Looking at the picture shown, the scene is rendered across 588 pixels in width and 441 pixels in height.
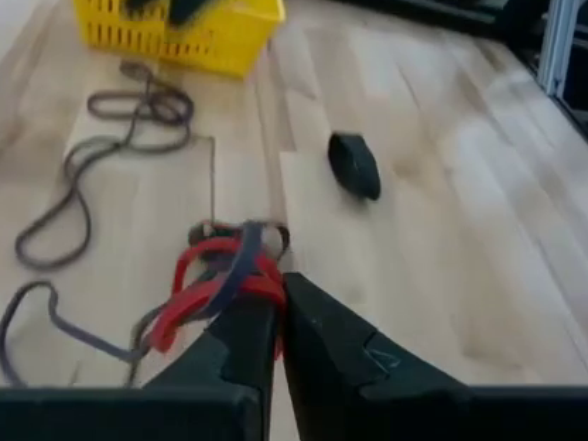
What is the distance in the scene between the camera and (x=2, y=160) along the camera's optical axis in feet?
0.740

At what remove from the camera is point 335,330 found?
0.252ft

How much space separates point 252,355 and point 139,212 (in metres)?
0.187

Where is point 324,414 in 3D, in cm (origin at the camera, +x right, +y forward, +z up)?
(0.4, 7.1, -3.0)

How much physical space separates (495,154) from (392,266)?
18.6cm

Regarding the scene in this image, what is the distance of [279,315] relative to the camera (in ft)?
0.288

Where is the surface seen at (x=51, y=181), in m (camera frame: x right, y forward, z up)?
(-0.129, 0.228, 0.021)

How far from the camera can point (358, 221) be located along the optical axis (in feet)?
0.948

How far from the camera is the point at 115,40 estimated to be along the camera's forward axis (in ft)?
1.032

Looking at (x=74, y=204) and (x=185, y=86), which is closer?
(x=74, y=204)

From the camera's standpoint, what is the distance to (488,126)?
430 millimetres

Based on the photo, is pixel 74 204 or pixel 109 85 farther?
pixel 109 85

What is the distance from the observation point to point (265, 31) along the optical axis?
31.7 centimetres

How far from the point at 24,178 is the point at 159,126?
9.0 cm

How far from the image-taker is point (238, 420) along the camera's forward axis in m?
0.035

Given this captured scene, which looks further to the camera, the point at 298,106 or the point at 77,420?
the point at 298,106

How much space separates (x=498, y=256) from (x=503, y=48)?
37.6cm
